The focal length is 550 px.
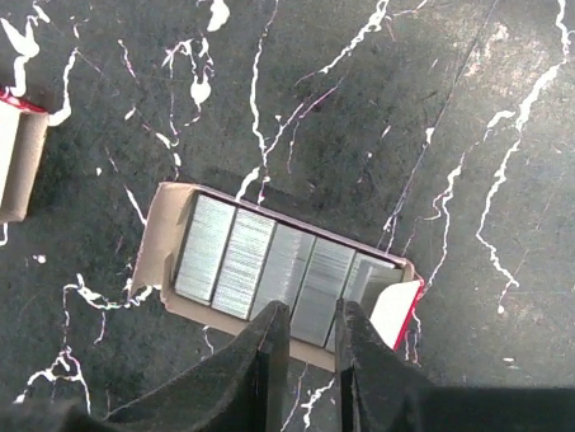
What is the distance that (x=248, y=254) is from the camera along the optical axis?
172 mm

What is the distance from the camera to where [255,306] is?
17.6 cm

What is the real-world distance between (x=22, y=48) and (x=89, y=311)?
87 mm

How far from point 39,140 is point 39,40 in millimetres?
30

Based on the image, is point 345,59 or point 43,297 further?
point 43,297

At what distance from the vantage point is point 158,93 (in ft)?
0.565

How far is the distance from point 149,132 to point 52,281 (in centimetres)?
6.5

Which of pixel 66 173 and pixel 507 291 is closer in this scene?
pixel 507 291

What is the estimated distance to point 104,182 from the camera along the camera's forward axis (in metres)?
0.183

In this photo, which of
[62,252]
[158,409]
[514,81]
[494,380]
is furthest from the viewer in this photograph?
[62,252]

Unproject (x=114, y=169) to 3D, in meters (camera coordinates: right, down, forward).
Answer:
(-0.054, -0.014, 0.181)

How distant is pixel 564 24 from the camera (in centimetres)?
14.4

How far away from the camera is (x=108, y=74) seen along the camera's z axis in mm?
174

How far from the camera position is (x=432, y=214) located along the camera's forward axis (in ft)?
0.537

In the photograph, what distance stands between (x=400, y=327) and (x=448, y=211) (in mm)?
39

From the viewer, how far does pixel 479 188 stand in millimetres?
159

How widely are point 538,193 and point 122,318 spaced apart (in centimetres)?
14.2

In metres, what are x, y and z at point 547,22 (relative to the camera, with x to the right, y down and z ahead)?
(0.070, -0.052, 0.145)

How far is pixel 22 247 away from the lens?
0.195 m

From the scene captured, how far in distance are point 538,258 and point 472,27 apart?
0.230 feet

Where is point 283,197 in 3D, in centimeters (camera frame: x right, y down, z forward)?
(-0.1, -0.5, 17.2)

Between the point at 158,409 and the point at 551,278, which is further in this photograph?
the point at 551,278

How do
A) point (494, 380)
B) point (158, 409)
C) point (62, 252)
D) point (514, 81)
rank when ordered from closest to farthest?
point (158, 409) → point (514, 81) → point (494, 380) → point (62, 252)
